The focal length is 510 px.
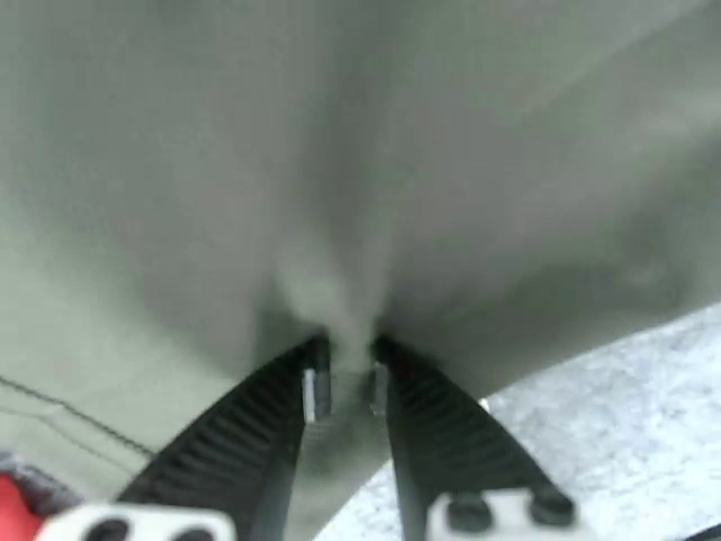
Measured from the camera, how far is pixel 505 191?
0.117 metres

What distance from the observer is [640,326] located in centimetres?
13.8

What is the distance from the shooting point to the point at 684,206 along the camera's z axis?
0.399 ft

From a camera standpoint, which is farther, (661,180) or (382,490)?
(382,490)

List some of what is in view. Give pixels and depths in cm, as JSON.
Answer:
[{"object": "olive shirt", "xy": [339, 169], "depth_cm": 11.2}]

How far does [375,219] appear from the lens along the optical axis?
119 mm

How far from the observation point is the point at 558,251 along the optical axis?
126 millimetres

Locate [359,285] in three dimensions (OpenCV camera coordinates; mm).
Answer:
(0, 4, 128)

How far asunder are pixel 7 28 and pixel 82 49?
12mm

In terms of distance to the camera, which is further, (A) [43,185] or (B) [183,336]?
(B) [183,336]

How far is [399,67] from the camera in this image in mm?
101

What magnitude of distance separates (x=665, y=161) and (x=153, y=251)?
119 millimetres

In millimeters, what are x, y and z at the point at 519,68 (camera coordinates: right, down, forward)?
(32, -41, 102)

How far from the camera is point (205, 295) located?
126mm

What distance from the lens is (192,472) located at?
10.1 centimetres

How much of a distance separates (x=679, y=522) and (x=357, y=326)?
6.51 inches

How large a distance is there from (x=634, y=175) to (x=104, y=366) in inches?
5.45

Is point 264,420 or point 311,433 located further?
point 311,433
